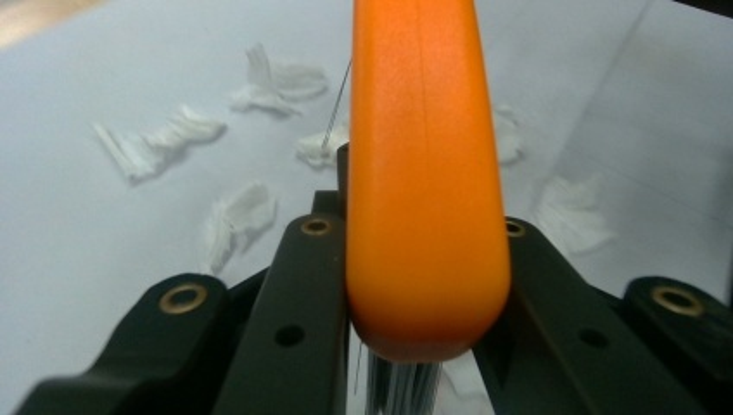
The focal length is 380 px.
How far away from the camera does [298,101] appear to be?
267 mm

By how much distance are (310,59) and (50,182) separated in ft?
0.627

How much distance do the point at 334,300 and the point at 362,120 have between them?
0.036m

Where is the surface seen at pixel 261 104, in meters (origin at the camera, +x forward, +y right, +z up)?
(0.261, -0.073, 0.072)

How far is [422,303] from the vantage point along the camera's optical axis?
0.212 feet

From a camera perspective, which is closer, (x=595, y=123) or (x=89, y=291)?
(x=89, y=291)

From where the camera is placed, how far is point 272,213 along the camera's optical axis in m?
0.217

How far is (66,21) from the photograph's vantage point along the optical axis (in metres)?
0.311

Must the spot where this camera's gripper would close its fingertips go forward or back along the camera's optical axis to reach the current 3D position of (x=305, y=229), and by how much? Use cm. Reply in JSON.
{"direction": "back", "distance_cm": 2.3}

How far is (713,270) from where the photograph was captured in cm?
21.2

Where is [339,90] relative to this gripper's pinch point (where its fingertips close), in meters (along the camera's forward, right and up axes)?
(0.169, -0.025, 0.081)

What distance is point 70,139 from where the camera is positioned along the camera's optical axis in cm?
24.3

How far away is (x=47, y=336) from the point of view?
17.9 centimetres

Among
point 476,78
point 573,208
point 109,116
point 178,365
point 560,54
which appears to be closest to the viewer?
point 178,365

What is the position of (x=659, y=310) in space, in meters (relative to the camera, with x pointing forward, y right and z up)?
(0.062, 0.049, -0.017)

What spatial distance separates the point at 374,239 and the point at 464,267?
0.054ft

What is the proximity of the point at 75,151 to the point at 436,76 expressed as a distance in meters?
0.258

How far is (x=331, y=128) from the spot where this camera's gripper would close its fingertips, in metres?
0.156

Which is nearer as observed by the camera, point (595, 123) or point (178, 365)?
point (178, 365)

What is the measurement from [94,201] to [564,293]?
9.80 inches

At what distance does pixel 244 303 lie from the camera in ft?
0.246

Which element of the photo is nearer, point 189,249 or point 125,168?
point 189,249

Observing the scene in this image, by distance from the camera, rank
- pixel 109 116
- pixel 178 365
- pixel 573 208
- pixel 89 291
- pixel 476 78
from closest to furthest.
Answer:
1. pixel 178 365
2. pixel 476 78
3. pixel 89 291
4. pixel 573 208
5. pixel 109 116

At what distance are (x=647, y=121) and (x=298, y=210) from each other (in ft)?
0.853

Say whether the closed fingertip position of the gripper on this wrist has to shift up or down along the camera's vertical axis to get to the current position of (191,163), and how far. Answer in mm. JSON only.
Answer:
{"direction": "up", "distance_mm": 23}

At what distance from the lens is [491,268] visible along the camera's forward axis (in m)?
0.066

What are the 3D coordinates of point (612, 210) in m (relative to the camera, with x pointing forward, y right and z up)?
(0.230, 0.152, -0.001)
